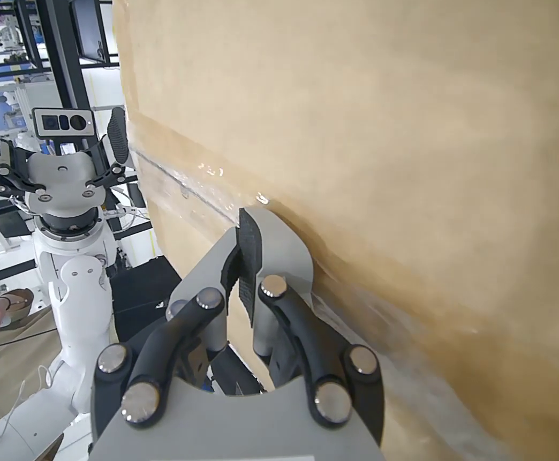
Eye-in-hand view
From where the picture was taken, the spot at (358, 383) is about 0.066 m away.
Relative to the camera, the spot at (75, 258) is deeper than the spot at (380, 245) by 0.214 m.
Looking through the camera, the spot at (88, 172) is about 0.235 m away.
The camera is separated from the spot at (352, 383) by 0.066 m.
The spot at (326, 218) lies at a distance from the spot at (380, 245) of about 0.022 m.
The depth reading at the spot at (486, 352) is 0.082 m.
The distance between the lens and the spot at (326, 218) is 0.105 m.
